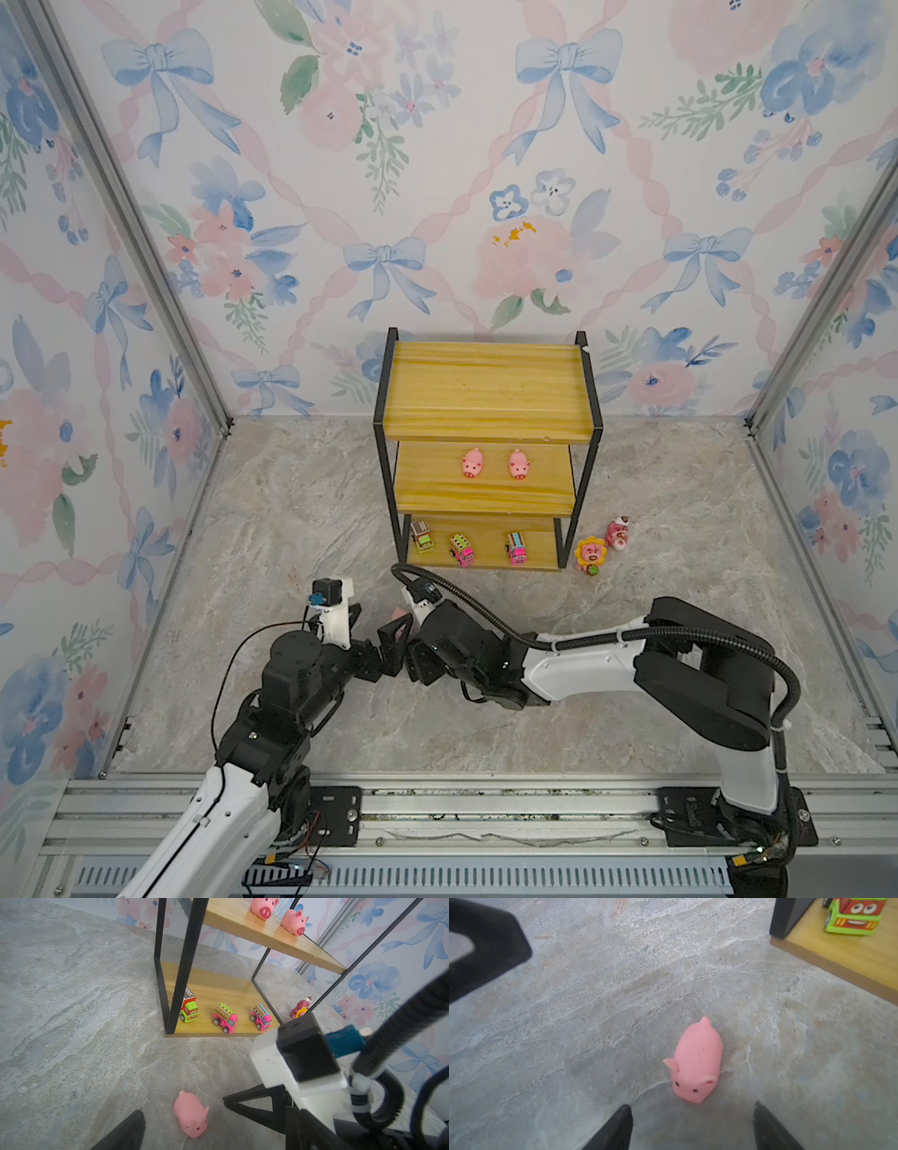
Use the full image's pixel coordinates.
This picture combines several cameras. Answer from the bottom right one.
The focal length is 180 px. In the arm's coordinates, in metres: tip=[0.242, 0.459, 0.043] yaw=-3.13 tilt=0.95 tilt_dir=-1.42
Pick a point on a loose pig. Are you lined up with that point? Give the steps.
Loose pig: at (696, 1063)
Going straight down, the gripper lands at: (698, 1113)
Gap right in the image ≈ 0.003 m
Gap up in the image ≈ 0.025 m
Image right, in the arm's axes = (cos(yaw), sin(yaw)) = (cos(-3.13), sin(-3.13)) = (-1.000, -0.012)
Image up, in the arm's axes = (-sin(yaw), cos(yaw)) = (0.012, -1.000)
Move = gap right * image right + gap up * image up = 0.003 * (-1.000, -0.012) + 0.025 * (0.012, -1.000) = (-0.003, -0.025) m
New position = tip + move = (0.242, 0.459) + (-0.003, -0.025) = (0.239, 0.434) m
Distance to move = sqrt((-0.003)^2 + (-0.025)^2) = 0.025 m
Lined up (within 0.02 m)? 0.025 >= 0.02, so no
